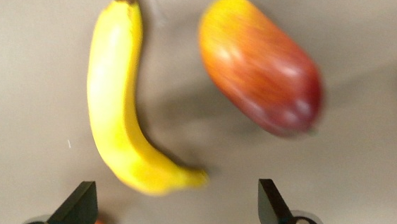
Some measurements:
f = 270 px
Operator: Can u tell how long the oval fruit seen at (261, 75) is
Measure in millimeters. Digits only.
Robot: 112
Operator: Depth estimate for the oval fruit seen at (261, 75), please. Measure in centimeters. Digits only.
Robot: 18.1
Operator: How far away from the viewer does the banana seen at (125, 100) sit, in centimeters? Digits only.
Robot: 22.8
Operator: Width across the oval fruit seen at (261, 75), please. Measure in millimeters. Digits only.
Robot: 59
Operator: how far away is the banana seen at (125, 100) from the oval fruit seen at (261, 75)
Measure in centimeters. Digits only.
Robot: 11.4
